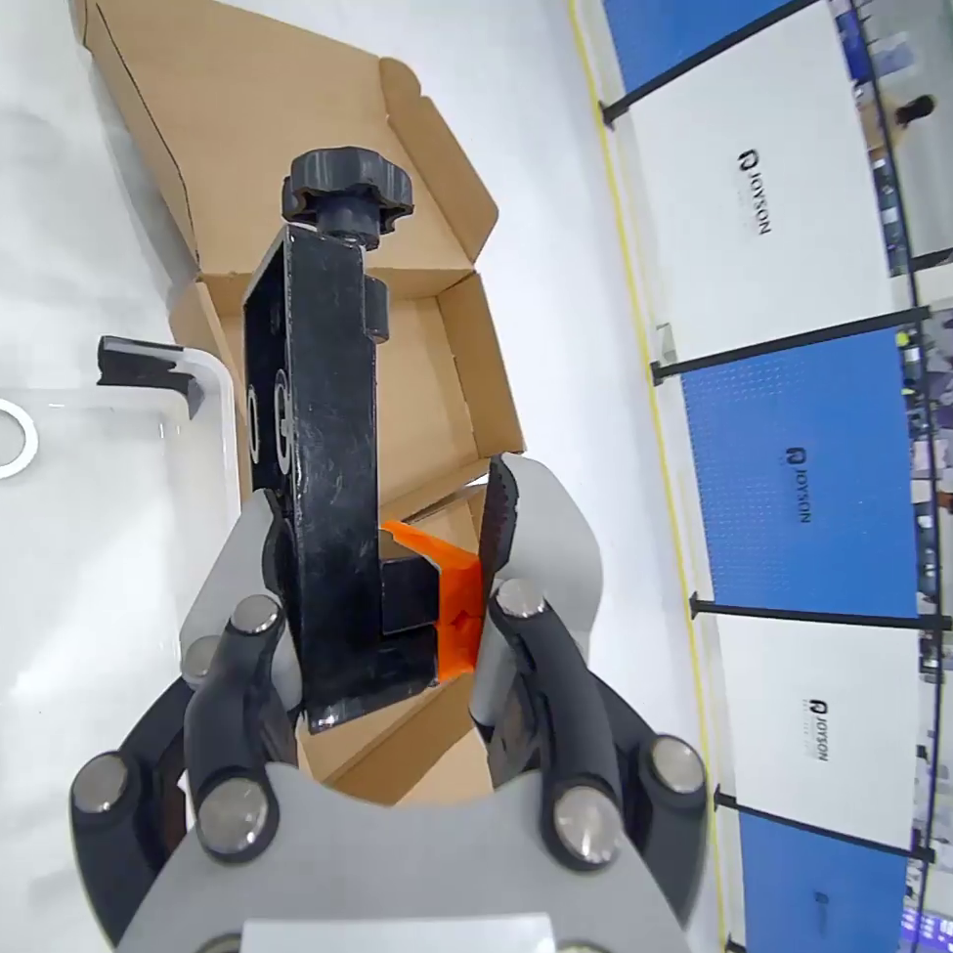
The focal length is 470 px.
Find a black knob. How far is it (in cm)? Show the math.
Position in the image: (346, 192)
Endpoints: (290, 171), (409, 213)
Apparent size = √((409 - 290)² + (213 - 171)²) = 126 px
Real size ≈ 2.9 cm
Depth = focal length · real size / apparent size = 470 · 2.9 / 126 = 10.8 cm
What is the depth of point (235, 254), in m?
0.327
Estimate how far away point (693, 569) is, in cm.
277.7
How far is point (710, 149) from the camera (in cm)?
217.2
